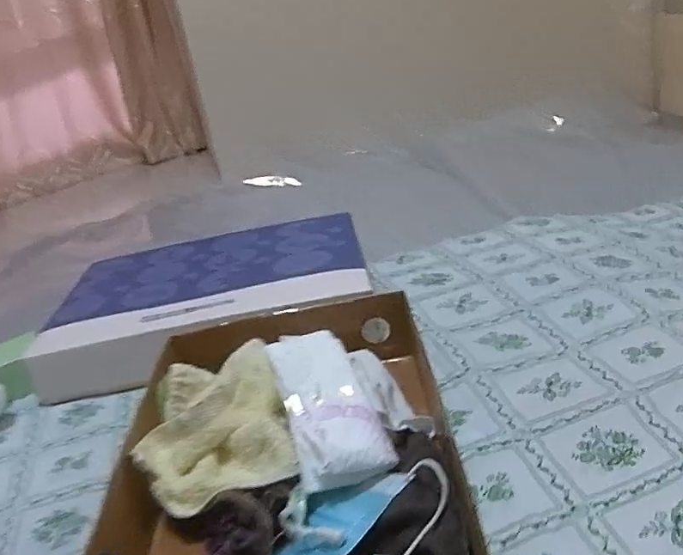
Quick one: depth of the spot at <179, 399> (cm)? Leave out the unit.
48
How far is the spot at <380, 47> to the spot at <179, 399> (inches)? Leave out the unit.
46
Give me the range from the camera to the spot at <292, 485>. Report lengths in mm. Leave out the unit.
390
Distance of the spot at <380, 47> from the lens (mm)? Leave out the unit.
1443
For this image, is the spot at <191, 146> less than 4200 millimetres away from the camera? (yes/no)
yes
